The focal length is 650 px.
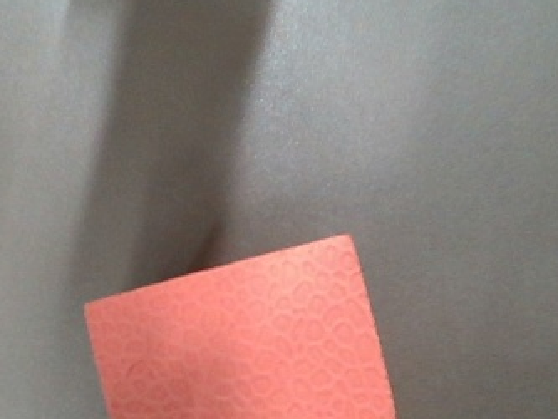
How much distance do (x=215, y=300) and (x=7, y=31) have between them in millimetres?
141

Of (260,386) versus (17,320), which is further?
(17,320)

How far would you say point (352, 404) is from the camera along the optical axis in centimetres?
12.7

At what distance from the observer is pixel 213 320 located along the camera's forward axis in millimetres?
132

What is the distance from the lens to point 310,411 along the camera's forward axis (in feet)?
0.42

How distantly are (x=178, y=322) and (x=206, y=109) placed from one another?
95 millimetres

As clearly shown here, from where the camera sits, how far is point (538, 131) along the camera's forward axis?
7.92 inches

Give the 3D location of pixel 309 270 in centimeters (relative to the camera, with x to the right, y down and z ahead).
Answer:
(0.6, 1.3, 13.3)

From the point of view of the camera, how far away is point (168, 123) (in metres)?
0.21

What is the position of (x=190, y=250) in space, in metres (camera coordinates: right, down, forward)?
(-0.028, 0.013, 0.200)

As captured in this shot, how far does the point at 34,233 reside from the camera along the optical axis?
0.672 ft

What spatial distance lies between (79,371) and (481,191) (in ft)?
0.44

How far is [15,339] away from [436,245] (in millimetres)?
133

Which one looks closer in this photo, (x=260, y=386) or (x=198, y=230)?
(x=260, y=386)

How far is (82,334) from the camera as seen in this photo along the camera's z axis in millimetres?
197

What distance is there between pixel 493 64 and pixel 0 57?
15.9cm

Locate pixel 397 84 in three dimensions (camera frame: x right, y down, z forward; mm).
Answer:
(37, -38, 207)

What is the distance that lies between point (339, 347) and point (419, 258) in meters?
0.07

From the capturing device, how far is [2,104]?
21.5 cm

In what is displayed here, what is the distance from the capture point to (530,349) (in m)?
0.19
